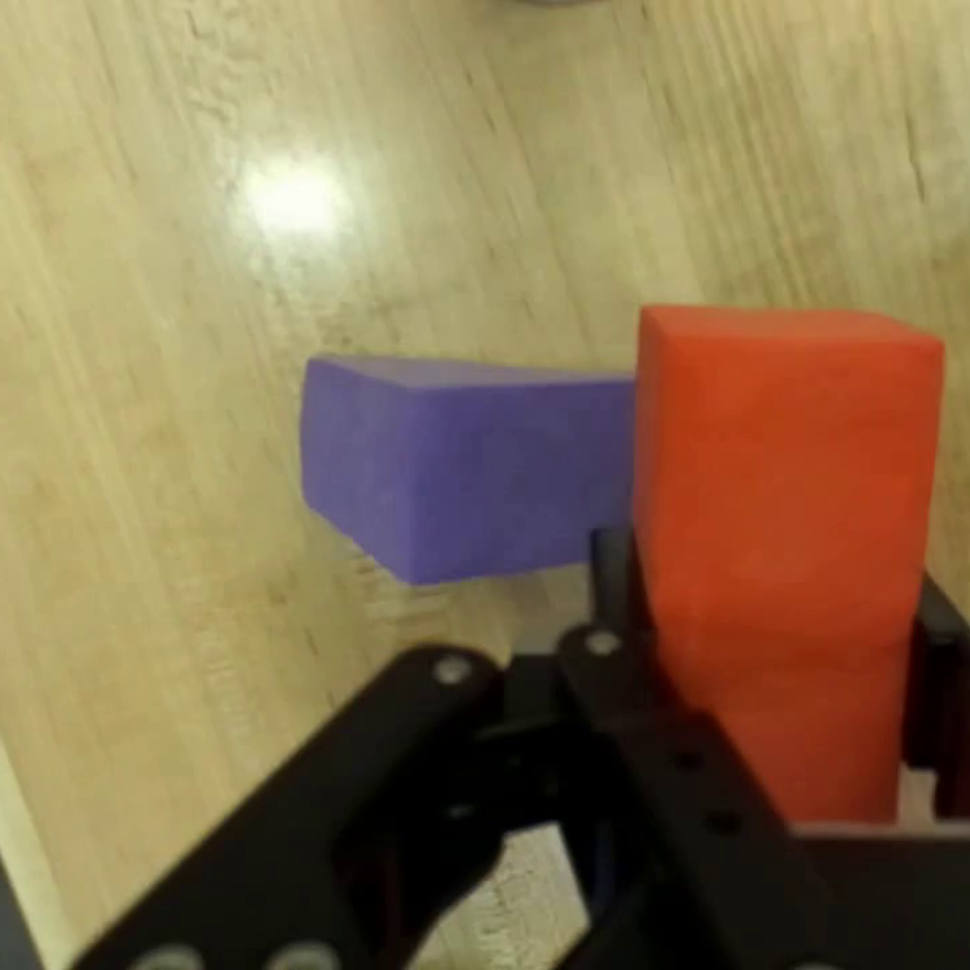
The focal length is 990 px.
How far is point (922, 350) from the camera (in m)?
0.123
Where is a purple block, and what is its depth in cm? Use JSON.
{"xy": [464, 456], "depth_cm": 18.5}
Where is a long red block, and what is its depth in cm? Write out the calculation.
Location: (787, 399)
Endpoints: (642, 559), (922, 569)
Apparent size = sqrt((922 - 642)^2 + (569 - 559)^2) = 280 px
Physical size: about 3.7 cm
Distance = focal length * physical size / apparent size = 990 * 3.7 / 280 = 13.1 cm
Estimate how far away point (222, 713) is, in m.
0.270
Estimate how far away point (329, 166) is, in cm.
23.5
